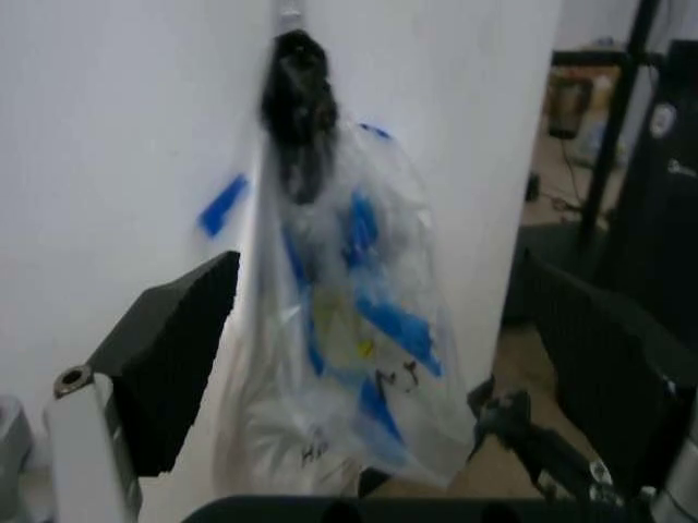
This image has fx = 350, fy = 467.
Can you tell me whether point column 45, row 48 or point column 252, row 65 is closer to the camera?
point column 45, row 48

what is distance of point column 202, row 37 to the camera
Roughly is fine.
approximately 32 centimetres

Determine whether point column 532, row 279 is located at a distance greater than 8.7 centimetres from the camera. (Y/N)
Y

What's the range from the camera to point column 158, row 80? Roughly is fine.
approximately 31 centimetres

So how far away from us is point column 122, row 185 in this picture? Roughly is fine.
approximately 32 centimetres

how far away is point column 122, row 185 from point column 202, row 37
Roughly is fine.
approximately 13 centimetres

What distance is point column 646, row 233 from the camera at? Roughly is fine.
approximately 67 centimetres

